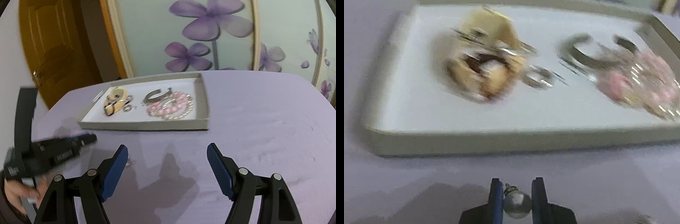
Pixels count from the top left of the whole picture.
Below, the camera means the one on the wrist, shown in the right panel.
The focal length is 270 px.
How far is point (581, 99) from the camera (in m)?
0.210
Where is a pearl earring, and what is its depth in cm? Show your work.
Position in the image: (516, 203)
Edges: (515, 219), (518, 189)
Size in the image = √((518 - 515)² + (219 - 189)²) = 30 px
Physical size ≈ 1.4 cm
Depth = focal length × physical size / size in the image = 270 × 1.4 / 30 = 12.6 cm
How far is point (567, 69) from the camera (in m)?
0.235
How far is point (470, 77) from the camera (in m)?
0.183
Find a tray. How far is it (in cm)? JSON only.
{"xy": [545, 137], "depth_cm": 15.5}
